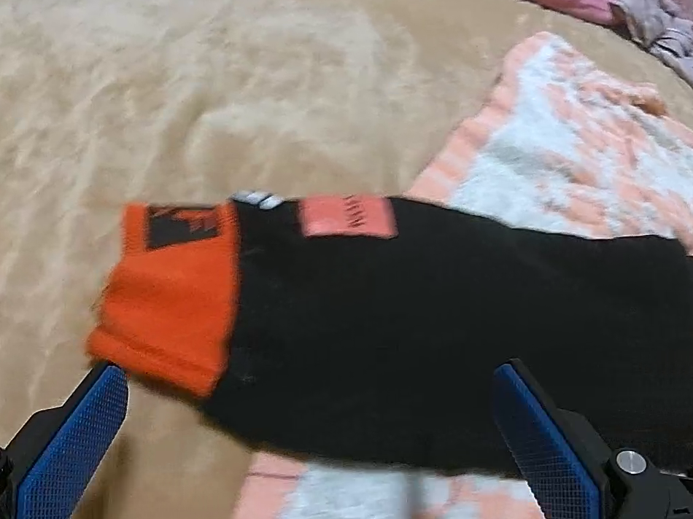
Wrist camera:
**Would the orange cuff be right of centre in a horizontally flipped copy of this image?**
Yes

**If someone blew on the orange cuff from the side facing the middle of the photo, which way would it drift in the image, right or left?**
Left

